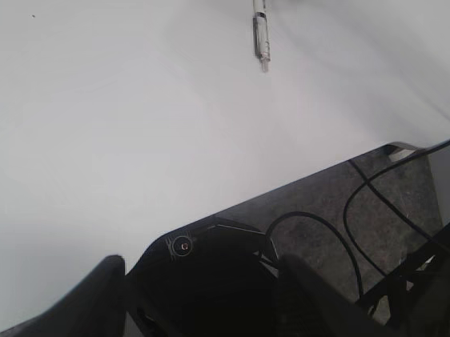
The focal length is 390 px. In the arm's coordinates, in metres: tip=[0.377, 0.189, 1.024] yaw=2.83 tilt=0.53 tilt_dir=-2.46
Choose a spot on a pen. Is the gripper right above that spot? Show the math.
Pen: pixel (261, 35)
Spot straight below the gripper: (112, 231)
Error right in the image ≈ 0.151 m
Error up in the image ≈ 0.208 m
Image right, in the arm's axes = (cos(yaw), sin(yaw)) = (cos(2.83), sin(2.83)) = (-0.952, 0.307)
Image up, in the arm's axes = (-sin(yaw), cos(yaw)) = (-0.307, -0.952)
Move = error right · image right + error up · image up = 0.151 · (-0.952, 0.307) + 0.208 · (-0.307, -0.952) = (-0.208, -0.152) m
Goal = tip + move = (0.377, 0.189) + (-0.208, -0.152) = (0.169, 0.037) m
Length of the move = √((-0.208)² + (-0.152)²) = 0.258 m
Lined up (within 0.02 m)? 0.258 ≥ 0.02, so no
